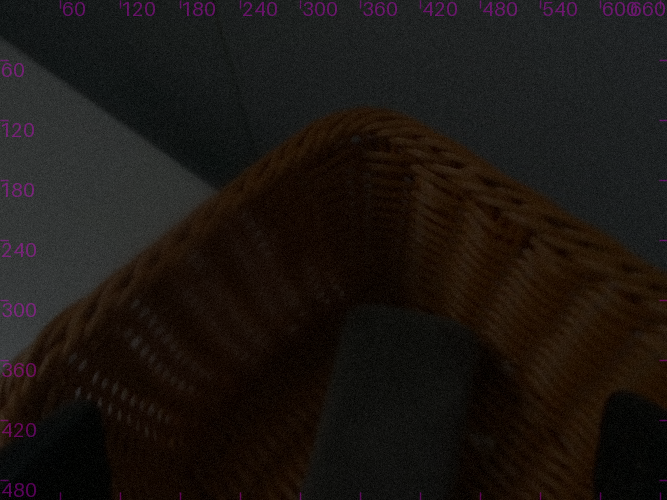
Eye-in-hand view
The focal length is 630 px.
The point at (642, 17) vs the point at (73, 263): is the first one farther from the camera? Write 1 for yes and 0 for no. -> 0
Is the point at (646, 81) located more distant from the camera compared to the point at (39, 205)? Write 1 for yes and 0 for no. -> 0
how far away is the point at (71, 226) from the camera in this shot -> 14.0 in
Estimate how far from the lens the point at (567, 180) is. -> 14.6 in
